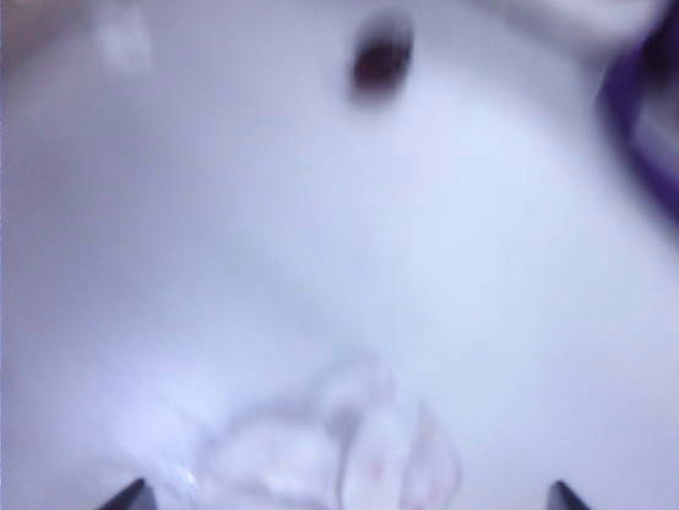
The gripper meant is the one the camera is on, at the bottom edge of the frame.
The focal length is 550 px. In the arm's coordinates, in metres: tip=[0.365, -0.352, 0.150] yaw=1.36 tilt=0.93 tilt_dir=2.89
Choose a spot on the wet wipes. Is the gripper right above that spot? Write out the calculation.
Wet wipes: pixel (332, 472)
Going straight down, the gripper lands at: (356, 502)
Offset right in the image ≈ -0.009 m
Offset up in the image ≈ 0.010 m
Image right, in the arm's axes = (cos(yaw), sin(yaw)) = (cos(1.36), sin(1.36)) = (0.209, 0.978)
Image up, in the arm's axes = (-sin(yaw), cos(yaw)) = (-0.978, 0.209)
Move = offset right * image right + offset up * image up = -0.009 * (0.209, 0.978) + 0.010 * (-0.978, 0.209) = (-0.012, -0.007) m
New position = tip + move = (0.365, -0.352) + (-0.012, -0.007) = (0.353, -0.359) m
Length of the move = sqrt((-0.012)^2 + (-0.007)^2) = 0.014 m
Lined up (within 0.02 m)? 0.014 < 0.02, so yes
